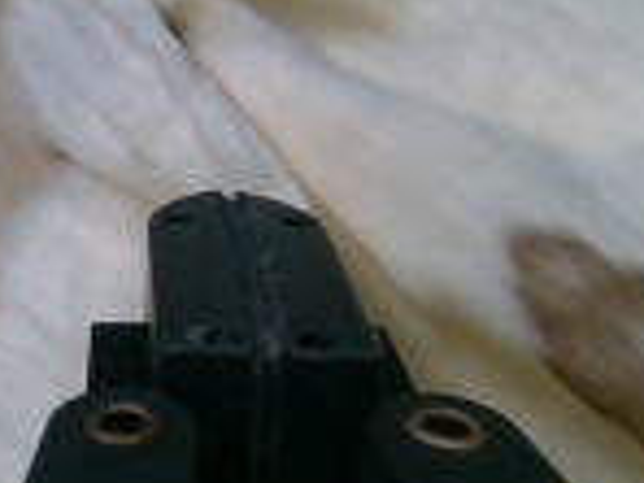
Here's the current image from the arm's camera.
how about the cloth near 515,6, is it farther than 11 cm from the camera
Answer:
Yes
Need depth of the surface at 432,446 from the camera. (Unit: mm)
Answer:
70 mm or so.
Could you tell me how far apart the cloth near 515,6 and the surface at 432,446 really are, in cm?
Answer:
Roughly 12.4 cm in a straight line.
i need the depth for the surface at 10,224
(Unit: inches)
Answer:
Depth: 6.4 in.
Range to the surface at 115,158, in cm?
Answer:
Roughly 14.1 cm.
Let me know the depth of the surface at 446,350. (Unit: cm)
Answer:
Looks like 10.1 cm.
